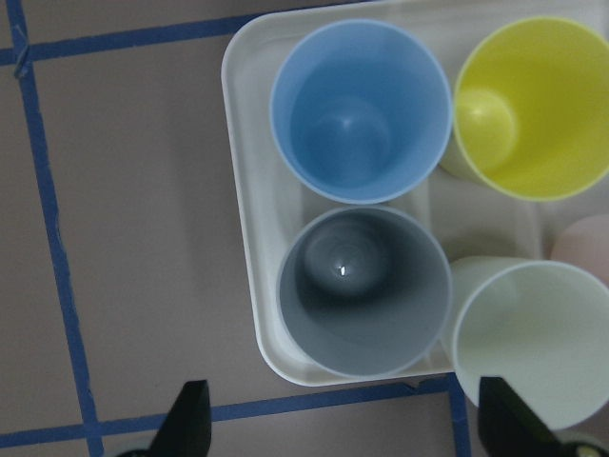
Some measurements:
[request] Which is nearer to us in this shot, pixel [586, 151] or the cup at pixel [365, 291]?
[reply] Pixel [586, 151]
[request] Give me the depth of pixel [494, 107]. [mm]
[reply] 247 millimetres
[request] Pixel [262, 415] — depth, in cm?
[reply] 27.5 centimetres
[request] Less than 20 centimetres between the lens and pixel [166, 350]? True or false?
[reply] False
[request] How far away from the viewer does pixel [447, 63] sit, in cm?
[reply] 25.4 centimetres
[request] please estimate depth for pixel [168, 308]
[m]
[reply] 0.269 metres
